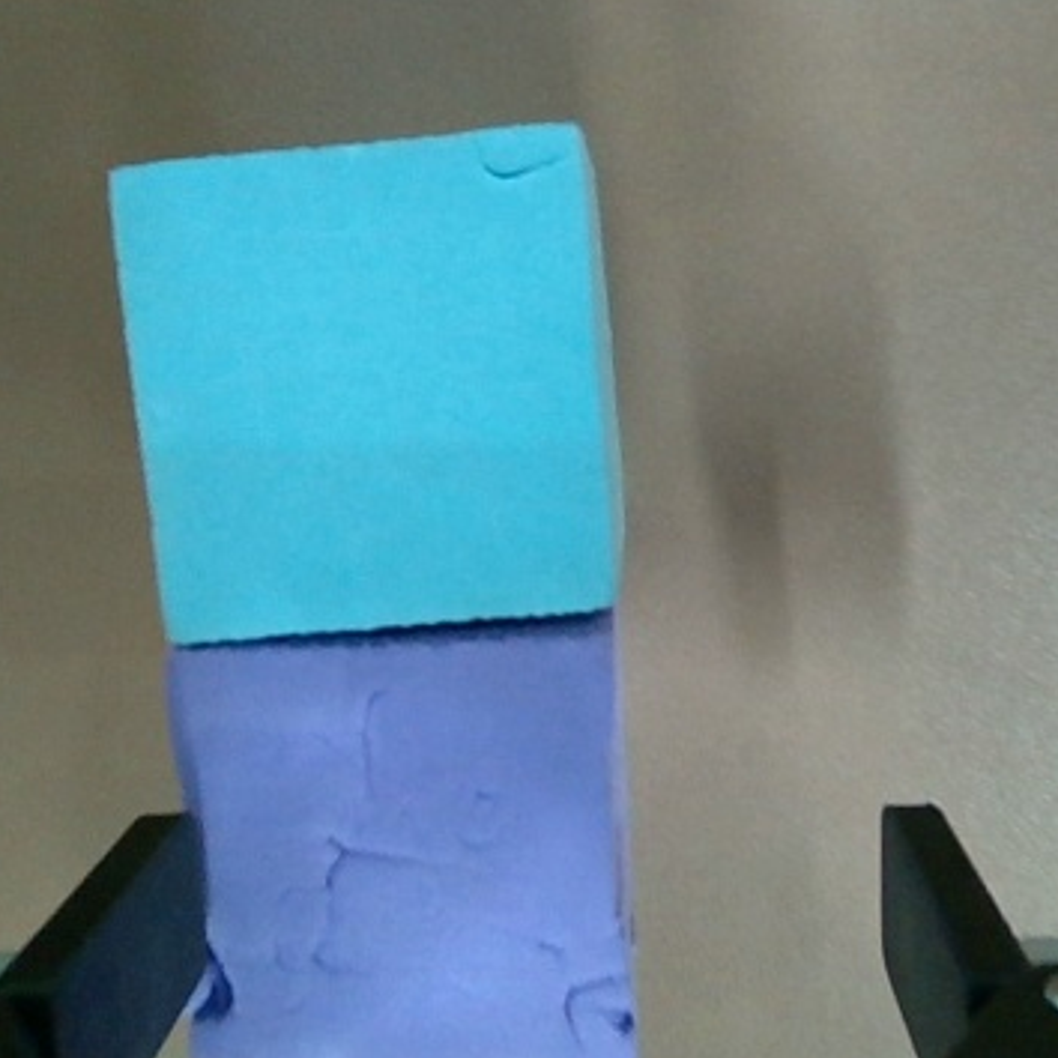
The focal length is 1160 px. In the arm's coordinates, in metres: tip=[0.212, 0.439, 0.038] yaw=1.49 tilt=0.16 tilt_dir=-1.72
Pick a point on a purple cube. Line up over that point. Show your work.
Purple cube: pixel (413, 862)
Where the gripper would land: (543, 823)
Offset right in the picture ~ -0.013 m
Offset up in the picture ~ 0.002 m
Picture right, in the arm's axes = (cos(yaw), sin(yaw)) = (cos(1.49), sin(1.49)) = (0.081, 0.997)
Picture up, in the arm's axes = (-sin(yaw), cos(yaw)) = (-0.997, 0.081)
Move = offset right * picture right + offset up * picture up = -0.013 * (0.081, 0.997) + 0.002 * (-0.997, 0.081) = (-0.003, -0.013) m
New position = tip + move = (0.212, 0.439) + (-0.003, -0.013) = (0.209, 0.426) m
Length of the move = sqrt((-0.003)**2 + (-0.013)**2) = 0.013 m
Lined up to begin with (within 0.02 m)? 0.013 < 0.02, so yes
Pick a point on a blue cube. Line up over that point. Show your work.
Blue cube: pixel (375, 396)
Where the gripper would land: (543, 823)
Offset right in the picture ~ -0.015 m
Offset up in the picture ~ 0.063 m
Picture right, in the arm's axes = (cos(yaw), sin(yaw)) = (cos(1.49), sin(1.49)) = (0.081, 0.997)
Picture up, in the arm's axes = (-sin(yaw), cos(yaw)) = (-0.997, 0.081)
Move = offset right * picture right + offset up * picture up = -0.015 * (0.081, 0.997) + 0.063 * (-0.997, 0.081) = (-0.064, -0.010) m
New position = tip + move = (0.212, 0.439) + (-0.064, -0.010) = (0.148, 0.429) m
Length of the move = sqrt((-0.064)**2 + (-0.010)**2) = 0.065 m
Lined up to begin with (within 0.02 m)? 0.065 >= 0.02, so no
